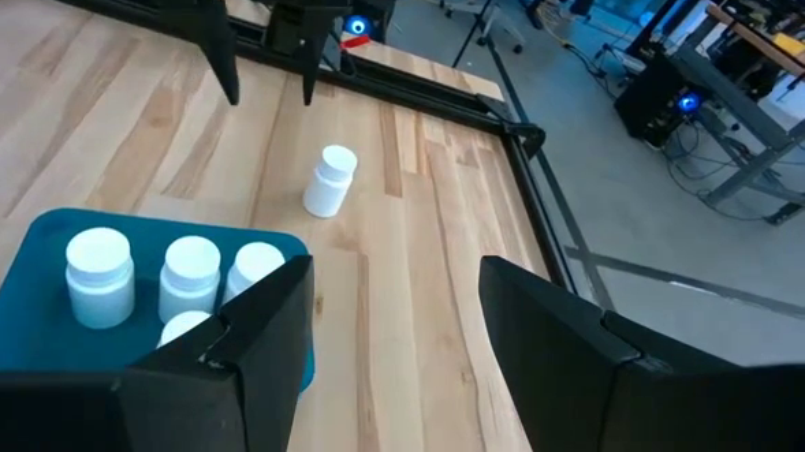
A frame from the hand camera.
Tell me the sideways offset of the round cap at column 99, row 247 relative to the end effector.
=> Just about 182 mm left.
What's the approach-axis offset to the round cap at column 99, row 247 from the fingertips?
=> Looks like 161 mm.
